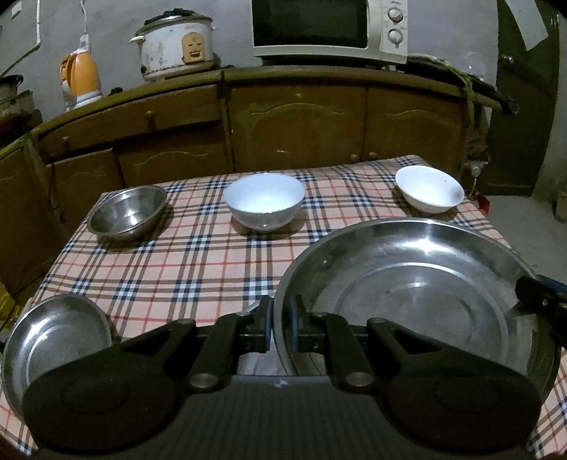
1. The white bowl at (264, 202) width? No need to be exact. Write numbers in words.
Twelve centimetres
2. Measure the straight-line distance from the white bowl at (264, 202) to the steel bowl at (127, 216). No need to be exact. Write numbers in words.
Twenty-eight centimetres
